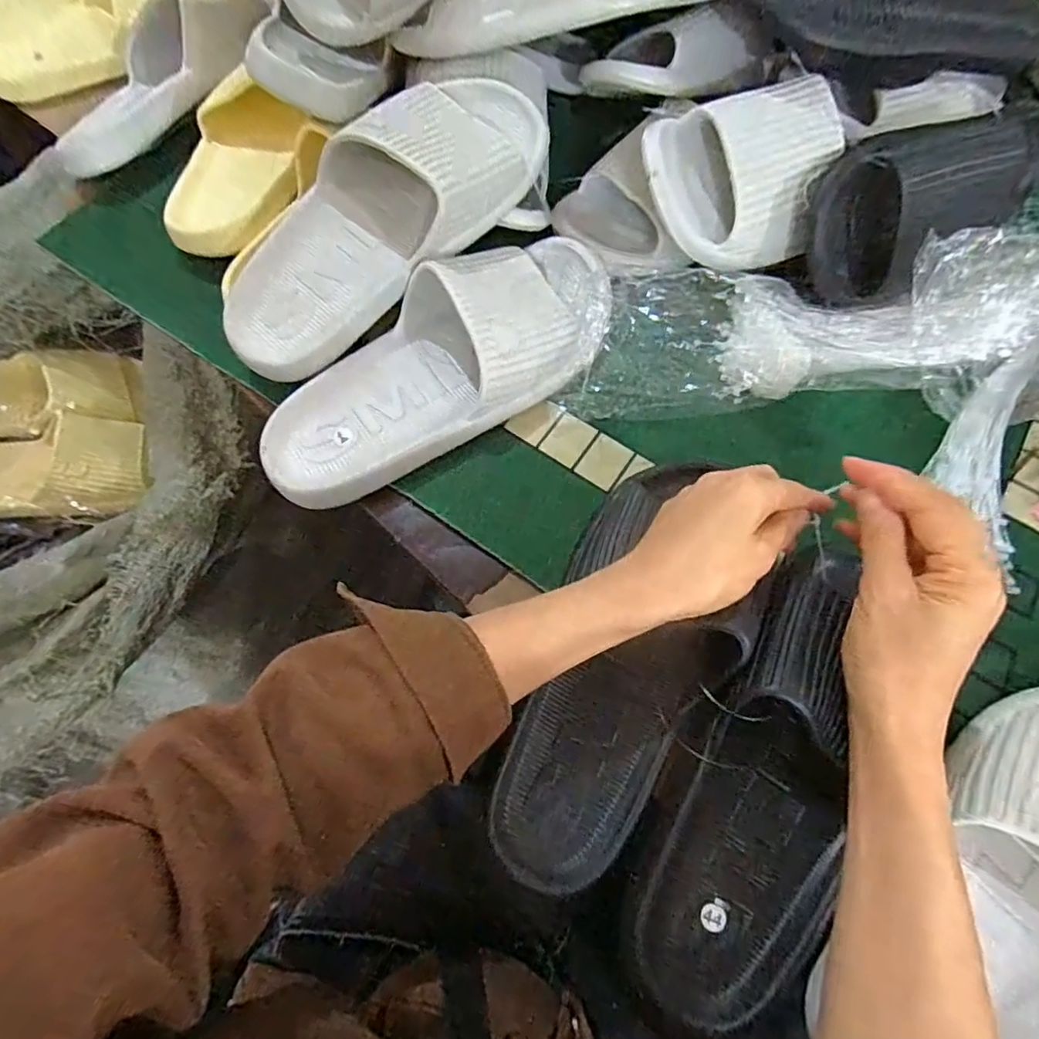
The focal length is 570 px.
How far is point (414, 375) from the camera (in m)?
0.37
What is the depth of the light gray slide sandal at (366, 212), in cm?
39.5
